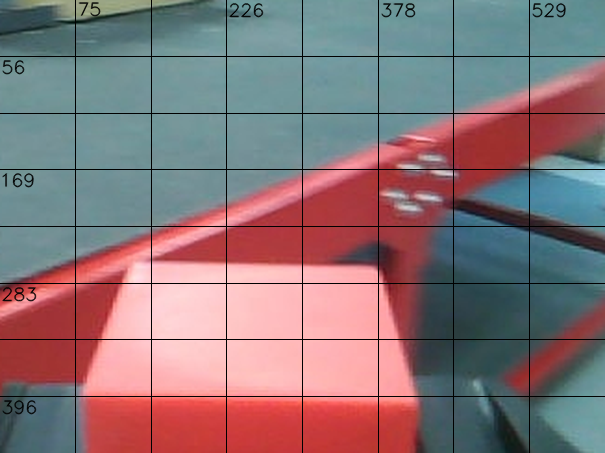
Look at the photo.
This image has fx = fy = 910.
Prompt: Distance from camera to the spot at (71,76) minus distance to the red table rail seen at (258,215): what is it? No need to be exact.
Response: Approx. 35 cm.

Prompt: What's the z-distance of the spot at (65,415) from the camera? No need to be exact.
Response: Approx. 10 cm.

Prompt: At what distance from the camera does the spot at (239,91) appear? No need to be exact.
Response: Approx. 121 cm.

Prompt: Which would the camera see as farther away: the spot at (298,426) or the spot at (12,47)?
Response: The spot at (12,47).

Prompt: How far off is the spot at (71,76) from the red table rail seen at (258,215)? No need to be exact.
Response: Approx. 48 cm.

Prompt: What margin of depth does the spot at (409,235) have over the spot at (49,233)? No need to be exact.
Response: Approx. 32 cm.

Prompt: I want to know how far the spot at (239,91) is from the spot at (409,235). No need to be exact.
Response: Approx. 31 cm.

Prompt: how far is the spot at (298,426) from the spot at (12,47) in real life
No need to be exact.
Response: Approx. 115 cm.

